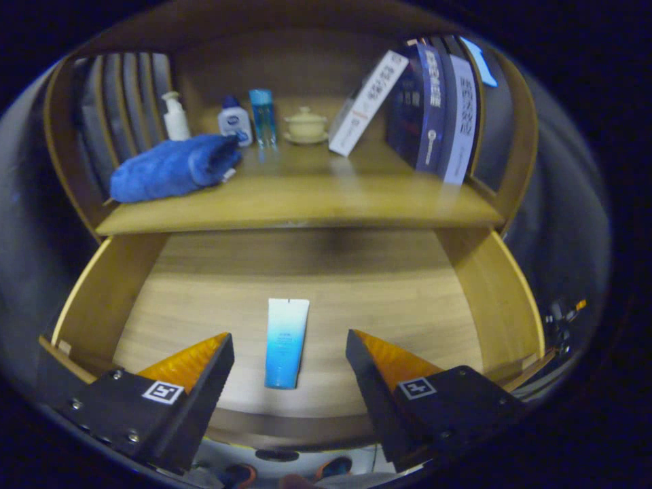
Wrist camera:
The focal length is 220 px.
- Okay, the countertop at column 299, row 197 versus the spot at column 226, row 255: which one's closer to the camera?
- The countertop at column 299, row 197.
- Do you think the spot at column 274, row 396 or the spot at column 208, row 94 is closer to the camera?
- The spot at column 274, row 396.
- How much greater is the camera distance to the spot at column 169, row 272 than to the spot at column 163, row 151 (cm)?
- 5.7 centimeters.
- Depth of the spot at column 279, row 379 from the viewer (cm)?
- 16.9 centimeters.
